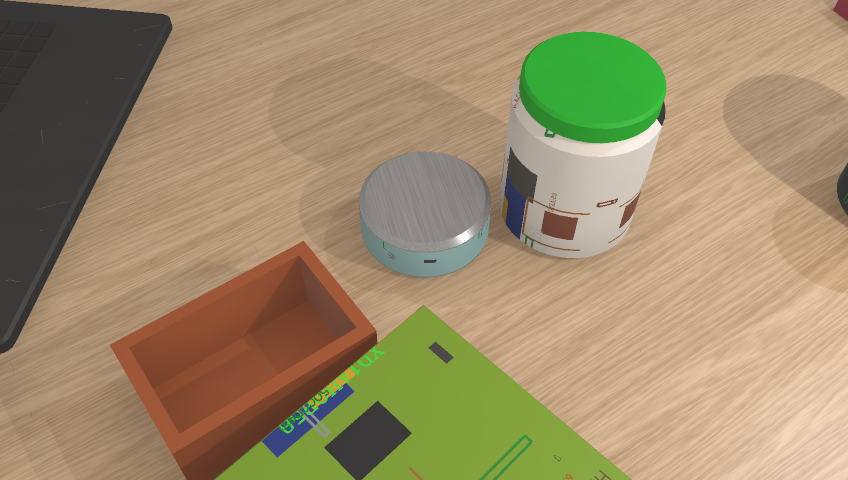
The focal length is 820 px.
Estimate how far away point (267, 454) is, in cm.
39.5
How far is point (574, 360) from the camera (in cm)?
49.0
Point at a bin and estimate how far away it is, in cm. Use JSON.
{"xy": [243, 356], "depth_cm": 48.7}
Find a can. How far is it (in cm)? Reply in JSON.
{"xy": [425, 213], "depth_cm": 51.4}
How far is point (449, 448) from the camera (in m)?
0.40
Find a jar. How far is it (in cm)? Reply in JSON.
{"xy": [580, 142], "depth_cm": 45.6}
